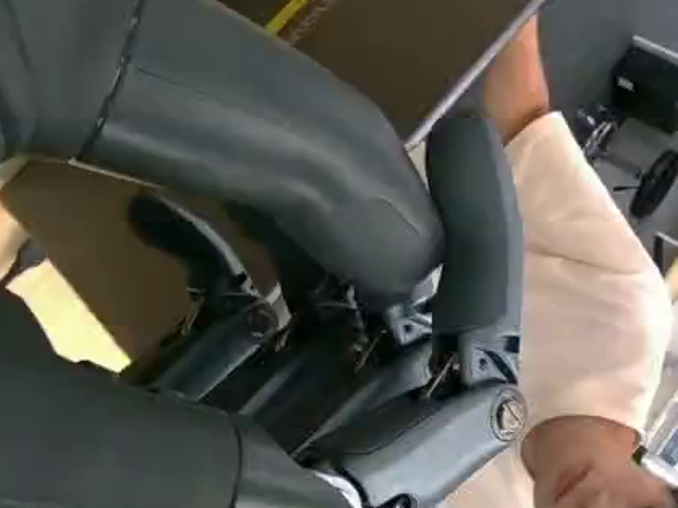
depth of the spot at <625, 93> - 305 cm
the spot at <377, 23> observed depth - 33 cm
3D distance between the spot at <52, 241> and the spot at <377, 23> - 20 cm
